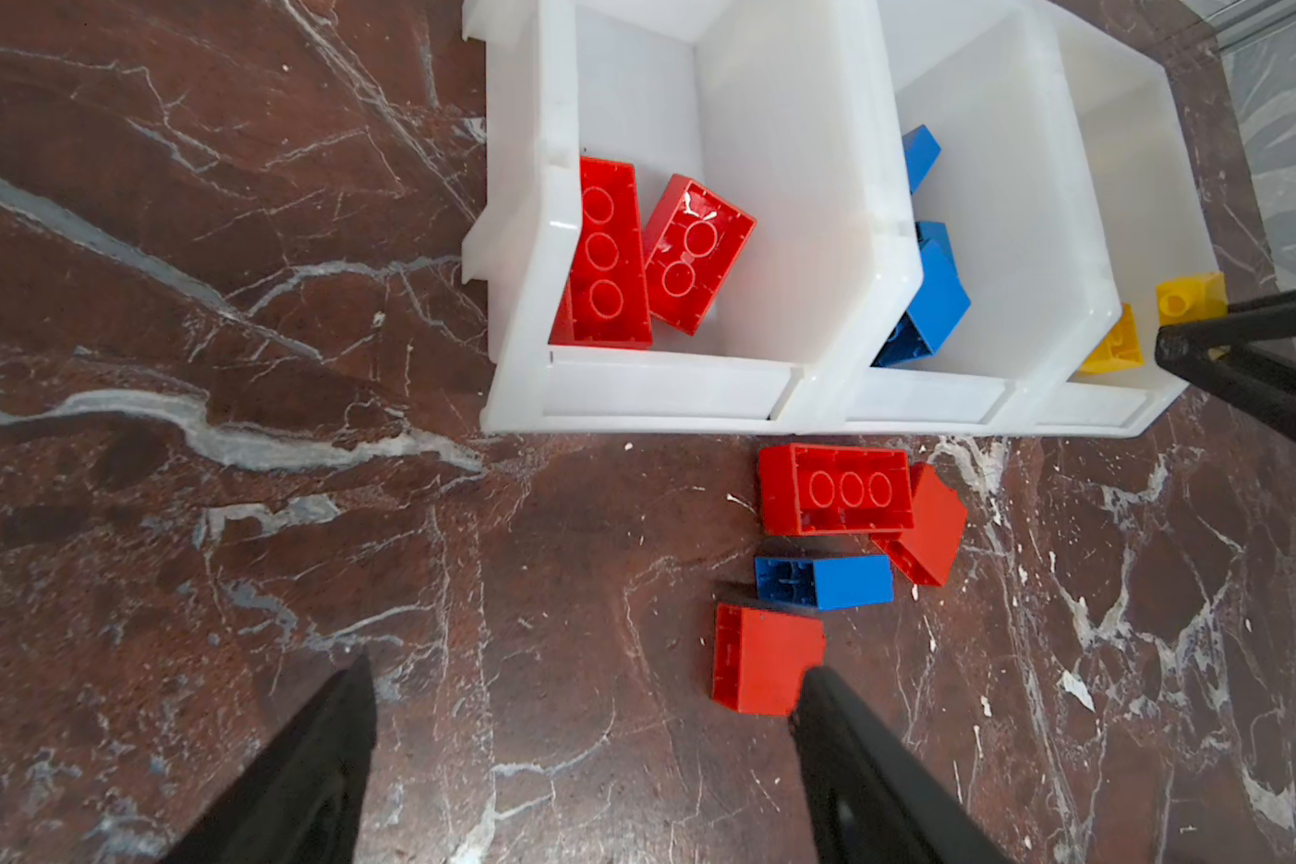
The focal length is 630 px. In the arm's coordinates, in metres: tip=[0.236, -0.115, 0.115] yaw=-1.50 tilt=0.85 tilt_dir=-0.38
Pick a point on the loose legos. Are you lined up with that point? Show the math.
Loose legos: at (833, 488)
Spot straight below the gripper: (417, 625)
Error right in the picture ≈ 0.150 m
Error up in the picture ≈ 0.039 m
Picture right, in the arm's axes = (cos(yaw), sin(yaw)) = (cos(-1.50), sin(-1.50)) = (0.071, -0.997)
Picture up, in the arm's axes = (-sin(yaw), cos(yaw)) = (0.997, 0.071)
Move = error right × picture right + error up × picture up = 0.150 × (0.071, -0.997) + 0.039 × (0.997, 0.071) = (0.050, -0.147) m
Target = tip + move = (0.236, -0.115) + (0.050, -0.147) = (0.286, -0.262) m
Distance to move = √(0.050² + (-0.147)²) = 0.155 m
Lined up (within 0.02 m)? 0.155 ≥ 0.02, so no
